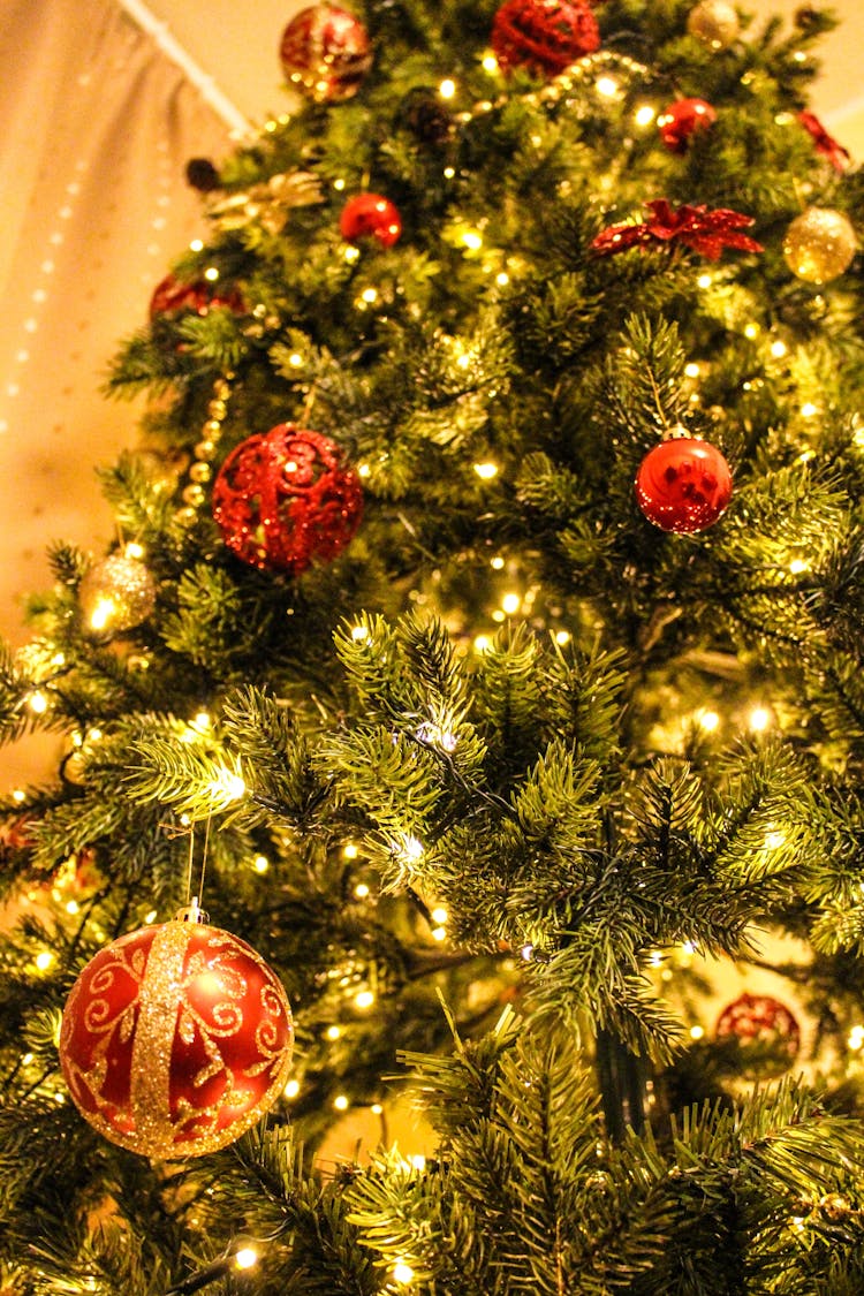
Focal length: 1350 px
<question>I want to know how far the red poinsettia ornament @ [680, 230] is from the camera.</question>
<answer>120 cm</answer>
